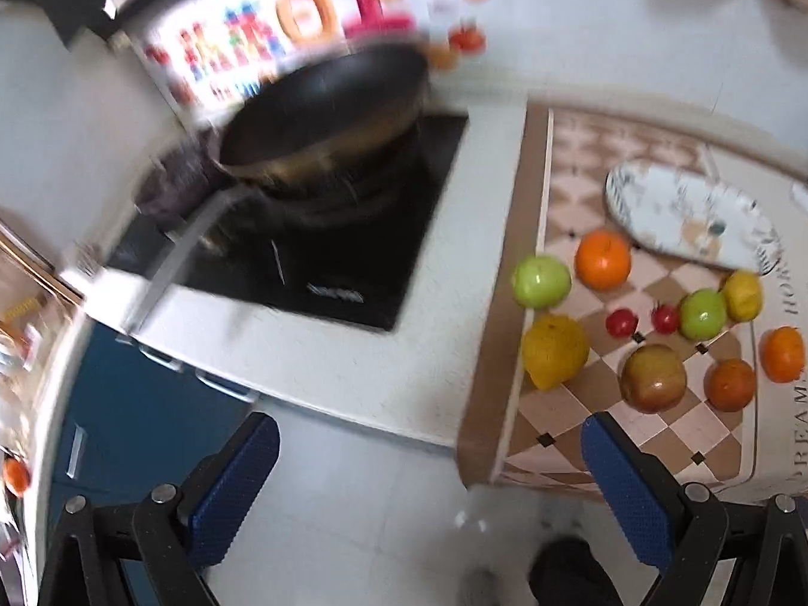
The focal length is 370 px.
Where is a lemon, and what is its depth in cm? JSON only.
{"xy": [553, 350], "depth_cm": 29.6}
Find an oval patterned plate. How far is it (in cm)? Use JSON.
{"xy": [677, 212], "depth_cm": 39.2}
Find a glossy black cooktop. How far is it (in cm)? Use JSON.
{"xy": [354, 271], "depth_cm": 42.0}
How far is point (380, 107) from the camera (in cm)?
46.7
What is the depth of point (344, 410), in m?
0.348
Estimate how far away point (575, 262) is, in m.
0.374
